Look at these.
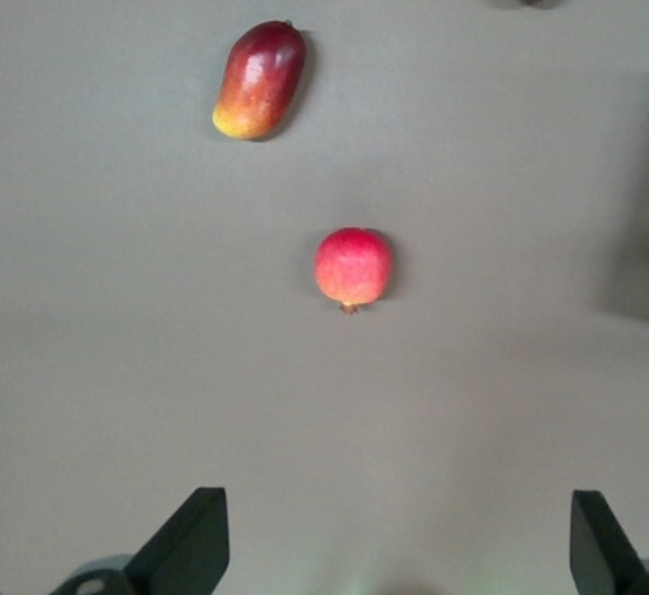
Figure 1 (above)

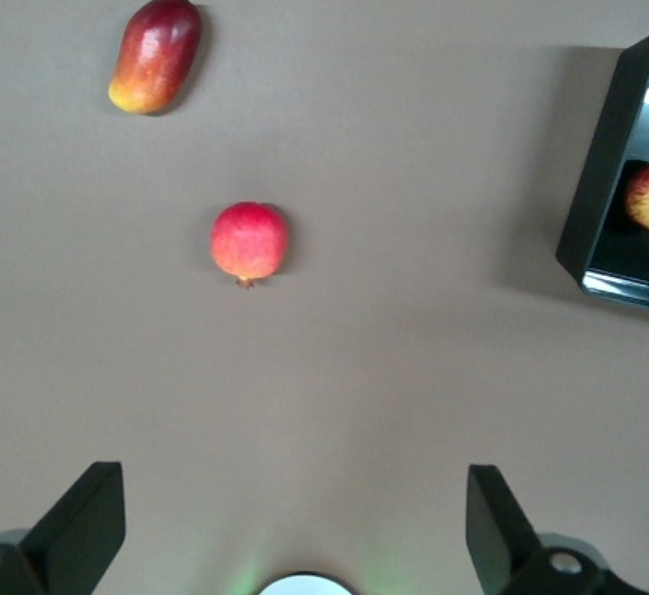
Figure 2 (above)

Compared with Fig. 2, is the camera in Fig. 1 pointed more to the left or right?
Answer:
left
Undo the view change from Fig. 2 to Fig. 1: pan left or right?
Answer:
right
